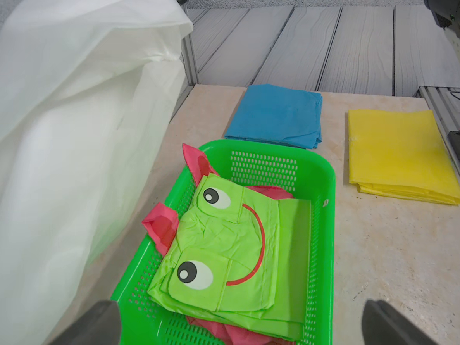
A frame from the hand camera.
Ignoring left-right and up-down, how far ahead of the fingers along the gripper's pointing direction is the bright green perforated plastic basket at (x=323, y=171)? A rough figure will do. Roughly 32 centimetres.
With respect to the gripper, is the bright green perforated plastic basket at (x=323, y=171) located on the left or on the right? Right.
